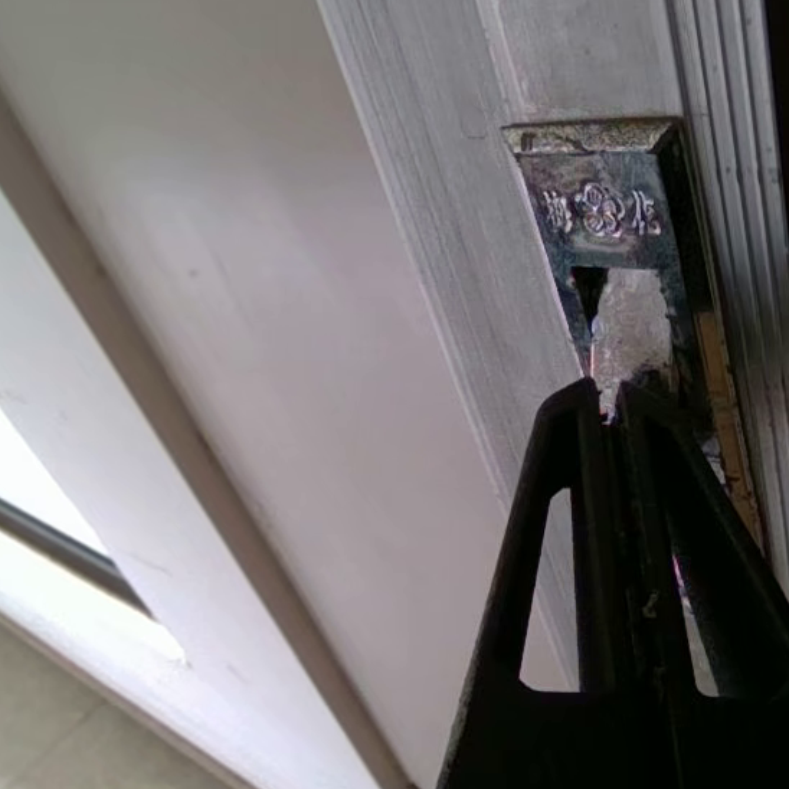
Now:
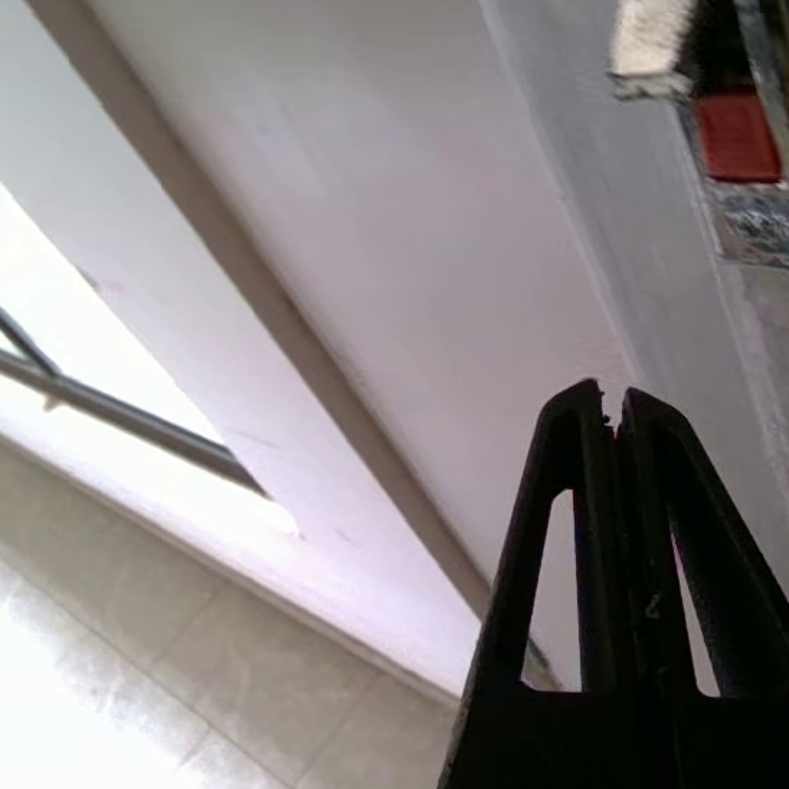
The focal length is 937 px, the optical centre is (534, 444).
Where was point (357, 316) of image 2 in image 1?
[268, 456]
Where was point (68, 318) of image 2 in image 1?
out of view
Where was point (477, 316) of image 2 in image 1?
[392, 474]
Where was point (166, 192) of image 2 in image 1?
[78, 315]
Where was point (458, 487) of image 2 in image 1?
[358, 636]
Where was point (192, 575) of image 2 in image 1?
[64, 691]
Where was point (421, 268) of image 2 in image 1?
[338, 421]
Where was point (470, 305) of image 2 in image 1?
[385, 463]
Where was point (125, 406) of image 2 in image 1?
[12, 509]
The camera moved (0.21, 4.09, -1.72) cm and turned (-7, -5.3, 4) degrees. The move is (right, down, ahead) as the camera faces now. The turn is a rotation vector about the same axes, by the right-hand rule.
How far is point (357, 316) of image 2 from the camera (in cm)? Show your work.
In image 1: (268, 456)
Lens distortion: small
Without the rotation = (268, 456) rotated by (7, 5.3, -4) degrees = (356, 357)
Parallax in y = 357 - 316 = 41 px
Pixels from centre = 357 - 444 = -87 px
Depth = (focal length * move down - pixels from centre * move ahead) / parallax = (937 * 4.09 - (-87) * (-1.72)) / 41 = (3832.33 - 149.64) / 41 = 3682.69 / 41 = 89.8 cm
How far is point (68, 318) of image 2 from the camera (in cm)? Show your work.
In image 1: out of view, so can't triangulate
Depth ≈ 176.7 cm
